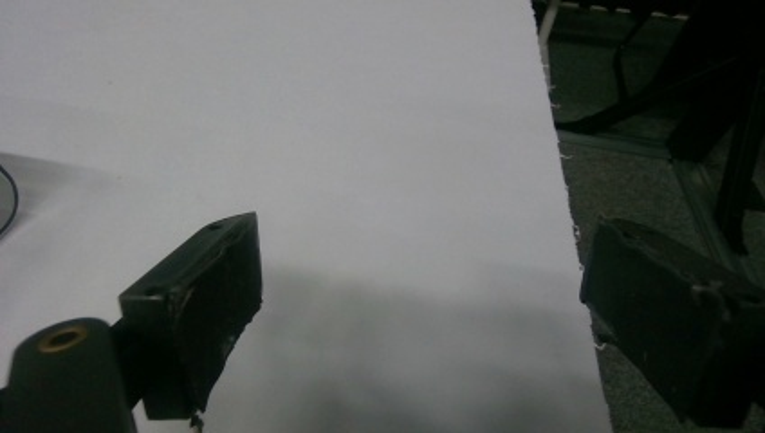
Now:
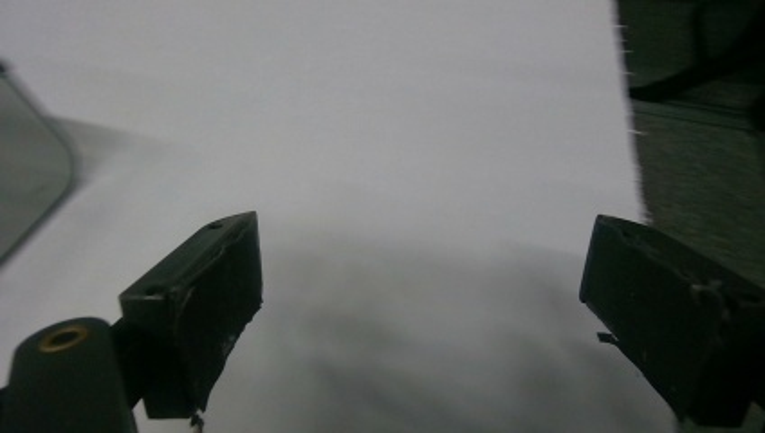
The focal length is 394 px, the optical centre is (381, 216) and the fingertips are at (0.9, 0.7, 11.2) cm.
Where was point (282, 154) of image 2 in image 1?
[241, 183]
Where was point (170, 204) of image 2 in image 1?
[122, 236]
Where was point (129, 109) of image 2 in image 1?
[75, 142]
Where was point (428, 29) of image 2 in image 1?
[377, 68]
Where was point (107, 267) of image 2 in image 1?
[52, 303]
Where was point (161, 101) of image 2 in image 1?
[111, 135]
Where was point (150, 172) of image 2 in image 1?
[100, 204]
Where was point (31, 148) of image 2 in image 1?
out of view
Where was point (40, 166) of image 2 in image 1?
out of view
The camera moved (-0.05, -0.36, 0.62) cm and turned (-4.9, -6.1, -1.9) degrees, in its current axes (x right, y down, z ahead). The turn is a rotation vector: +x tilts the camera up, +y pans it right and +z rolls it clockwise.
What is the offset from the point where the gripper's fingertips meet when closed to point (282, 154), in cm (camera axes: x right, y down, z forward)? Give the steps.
Match in image 1: (241, 183)
Lens distortion: small
Without the rotation = (241, 183) rotated by (4.9, 6.1, 1.9) degrees = (287, 146)
Shift in y = 146 - 154 = -8 px, too small to triangulate
Depth ~ 16.3 cm
Right of the camera = (x - centre x) * depth / focal length = (282 - 381) * 16.3 / 394 = -4.1 cm
Down from the camera = (y - centre y) * depth / focal length = (154 - 216) * 16.3 / 394 = -2.6 cm
From the fingertips = (right, down, depth) - fingertips = (-4.1, -2.6, 16.3) - (0.9, 0.7, 11.2) = (-5.0, -3.3, 5.1) cm
If I closed now, would that point be between the fingertips? no
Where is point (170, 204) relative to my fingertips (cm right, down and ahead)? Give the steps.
Match in image 1: (122, 236)
Lens distortion: small
Without the rotation = (122, 236) rotated by (4.9, 6.1, 1.9) degrees = (178, 195)
Shift in y = 195 - 204 = -9 px, too small to triangulate
Depth ~ 14.8 cm
Right of the camera = (x - centre x) * depth / focal length = (170 - 381) * 14.8 / 394 = -7.9 cm
Down from the camera = (y - centre y) * depth / focal length = (204 - 216) * 14.8 / 394 = -0.5 cm
From the fingertips = (right, down, depth) - fingertips = (-7.9, -0.5, 14.8) - (0.9, 0.7, 11.2) = (-8.8, -1.2, 3.6) cm
If I closed now, would that point be between the fingertips? no
